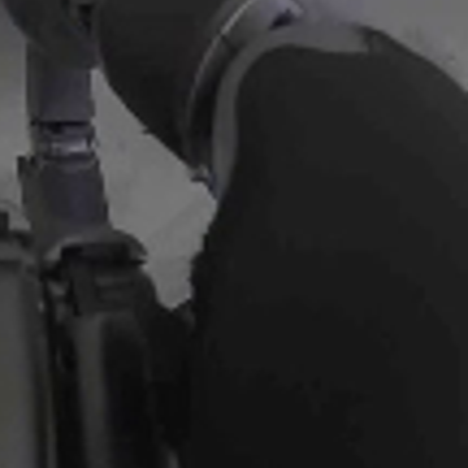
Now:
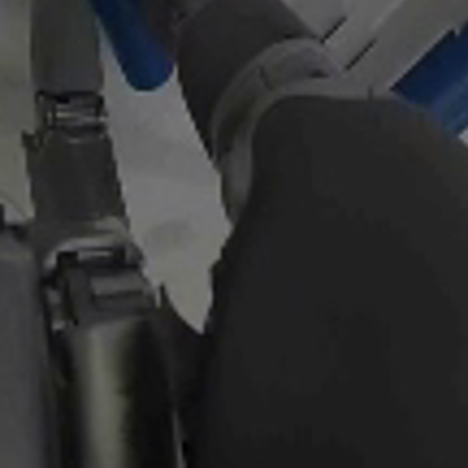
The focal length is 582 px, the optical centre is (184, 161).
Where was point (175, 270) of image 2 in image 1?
hidden
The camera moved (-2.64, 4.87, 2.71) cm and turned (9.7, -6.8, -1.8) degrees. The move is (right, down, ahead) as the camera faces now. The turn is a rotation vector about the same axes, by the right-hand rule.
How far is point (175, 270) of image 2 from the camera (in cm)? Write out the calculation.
In image 1: hidden, so can't triangulate
Depth ≈ 26.0 cm
